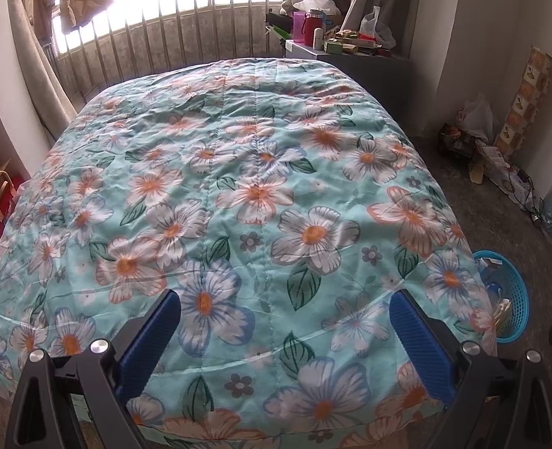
### I need to know which of the point at (402, 322) and the point at (219, 214) is farther from the camera.
point at (219, 214)

### Distance of the point at (500, 236) from the lens? Give it in centimetres. Just the number.
79.6

### If you stretched a string from the point at (219, 214) straight to the point at (500, 236), how long would it be? Give it in centimetres. Just the number.
116.1

### How far does the point at (140, 357) lie from the point of view of this shot? Give it in centimetres. Just the number.
7.6

### For this image, determine the depth of the point at (109, 73). Give it in centimetres. Just the number.
161.1

### The point at (204, 60) and the point at (326, 80): which of them is farther from the lens?
point at (204, 60)

